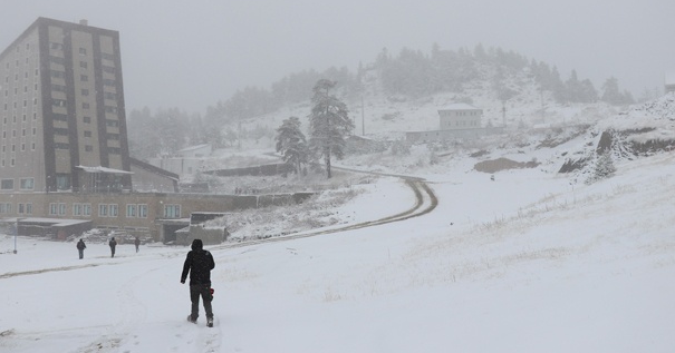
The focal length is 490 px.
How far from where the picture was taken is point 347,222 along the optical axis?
1362 inches

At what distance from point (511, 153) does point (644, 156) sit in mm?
29138

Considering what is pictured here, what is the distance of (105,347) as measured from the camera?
8.90 meters

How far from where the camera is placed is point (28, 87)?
72.9m

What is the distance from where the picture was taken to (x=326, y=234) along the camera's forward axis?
27.5m

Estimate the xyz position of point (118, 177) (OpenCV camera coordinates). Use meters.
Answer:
(-32.29, 0.17, 72.28)

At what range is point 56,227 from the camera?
5759 cm

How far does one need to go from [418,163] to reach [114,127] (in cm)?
4880

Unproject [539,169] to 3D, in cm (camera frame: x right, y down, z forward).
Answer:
(2203, -73, 5338)

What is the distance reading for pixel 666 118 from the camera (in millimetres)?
39395

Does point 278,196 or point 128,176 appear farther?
point 128,176

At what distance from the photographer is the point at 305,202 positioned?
44605mm

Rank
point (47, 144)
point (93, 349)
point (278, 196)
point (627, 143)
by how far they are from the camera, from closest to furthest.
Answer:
1. point (93, 349)
2. point (627, 143)
3. point (278, 196)
4. point (47, 144)

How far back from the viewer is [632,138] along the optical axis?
38.8 meters

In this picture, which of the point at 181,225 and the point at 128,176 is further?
the point at 128,176

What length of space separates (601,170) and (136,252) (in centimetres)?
3563

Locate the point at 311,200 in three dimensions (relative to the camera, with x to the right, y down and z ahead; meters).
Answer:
(-2.32, 2.22, 44.20)

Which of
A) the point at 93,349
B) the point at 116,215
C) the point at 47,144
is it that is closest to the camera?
the point at 93,349

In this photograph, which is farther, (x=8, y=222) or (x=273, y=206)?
(x=8, y=222)

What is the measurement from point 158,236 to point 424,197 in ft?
95.5

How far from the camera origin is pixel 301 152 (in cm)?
6731

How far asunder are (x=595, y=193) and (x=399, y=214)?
1319 centimetres

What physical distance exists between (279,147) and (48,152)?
33129 mm
